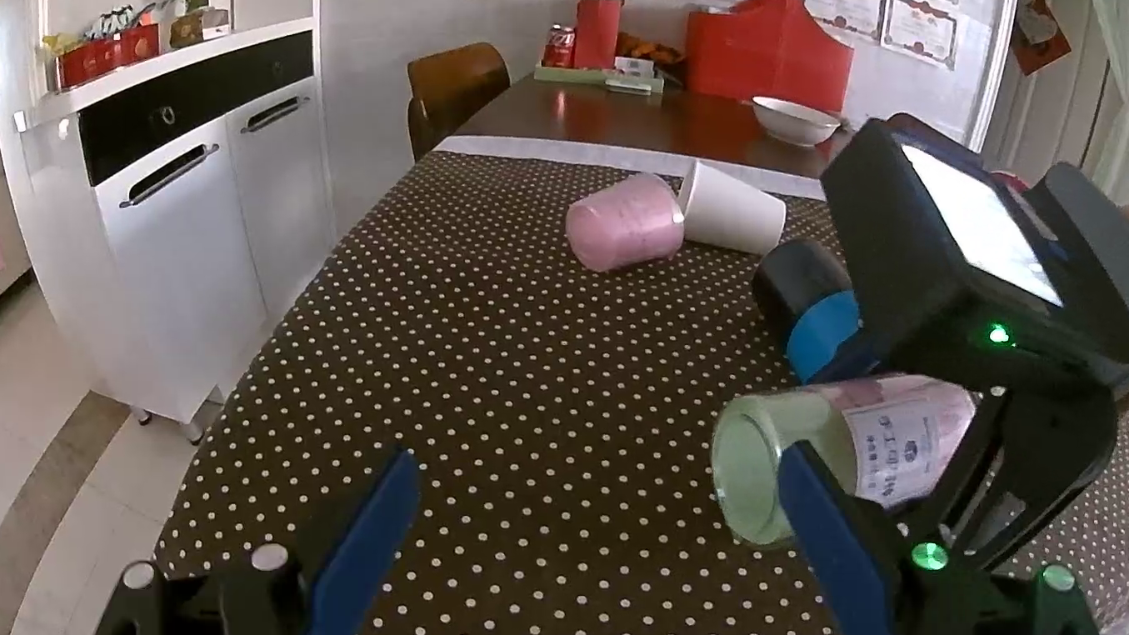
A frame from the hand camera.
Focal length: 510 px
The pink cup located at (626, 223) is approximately 60 mm in width.
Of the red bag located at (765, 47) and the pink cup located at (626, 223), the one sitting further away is the red bag.
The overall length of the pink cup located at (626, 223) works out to 87 mm.
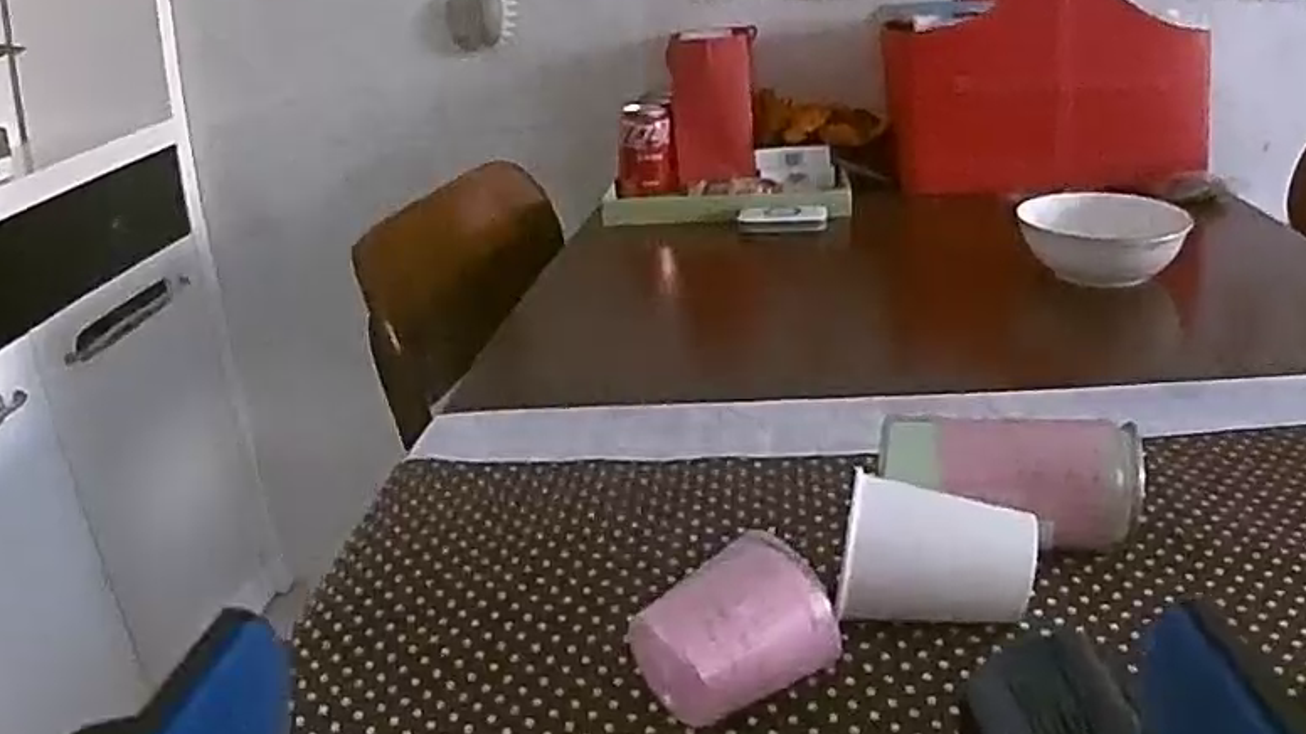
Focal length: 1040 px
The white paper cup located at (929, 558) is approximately 59 mm in width.
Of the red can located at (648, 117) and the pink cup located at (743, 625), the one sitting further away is the red can.
